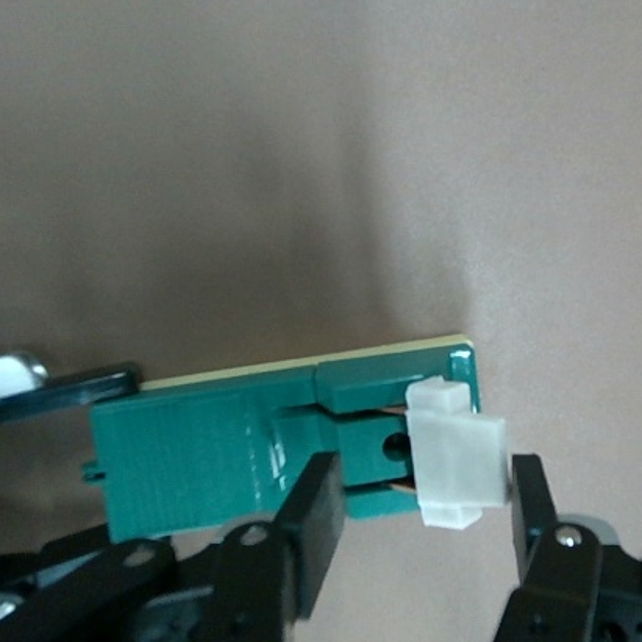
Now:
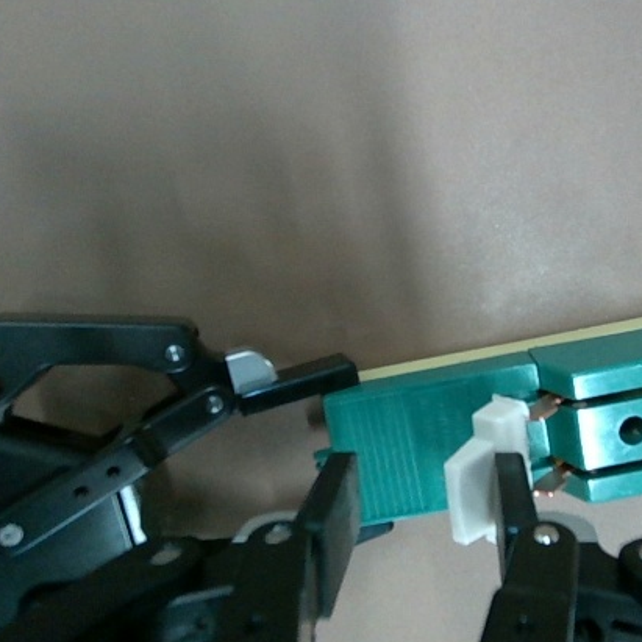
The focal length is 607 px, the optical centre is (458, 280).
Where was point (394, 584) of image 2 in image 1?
hidden
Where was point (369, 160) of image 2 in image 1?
[169, 166]
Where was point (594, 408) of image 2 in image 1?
[354, 423]
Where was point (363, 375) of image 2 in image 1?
[146, 385]
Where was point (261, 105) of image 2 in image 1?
[55, 105]
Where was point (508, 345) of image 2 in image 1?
[304, 359]
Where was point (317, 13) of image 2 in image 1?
[119, 16]
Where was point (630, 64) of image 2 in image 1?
[439, 87]
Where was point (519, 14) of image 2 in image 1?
[328, 31]
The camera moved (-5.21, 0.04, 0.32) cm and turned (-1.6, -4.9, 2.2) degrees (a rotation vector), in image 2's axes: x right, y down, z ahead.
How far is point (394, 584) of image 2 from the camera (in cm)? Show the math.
Same point in image 1: hidden, so can't triangulate
Depth ~ 22.5 cm
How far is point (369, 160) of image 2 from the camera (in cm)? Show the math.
Same point in image 1: (169, 166)
Lens distortion: small
Corrected for the turn = (169, 166) rotated by (1.6, 4.9, -2.2) degrees = (225, 163)
Parallax in x = 225 - 369 = -144 px
Pixels from centre = 225 - 458 = -233 px
Depth = (focal length * move right - pixels from centre * move ahead) / parallax = (607 * (-5.21) - (-233) * 0.32) / (-144) = (-3162.47 - (-74.56)) / (-144) = -3087.91 / (-144) = 21.4 cm
